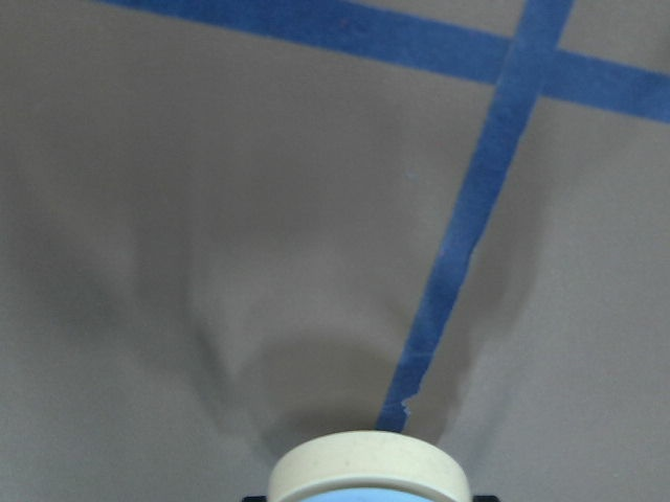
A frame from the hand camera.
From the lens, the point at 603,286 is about 0.135 meters away.
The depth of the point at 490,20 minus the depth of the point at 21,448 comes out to -0.066 meters.
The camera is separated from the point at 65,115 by 0.110 meters.
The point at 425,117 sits 0.111 meters from the camera.
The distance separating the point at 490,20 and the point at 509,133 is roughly 0.025 meters.
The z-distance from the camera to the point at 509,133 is 0.113 meters.
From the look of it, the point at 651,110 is 0.111 meters from the camera.
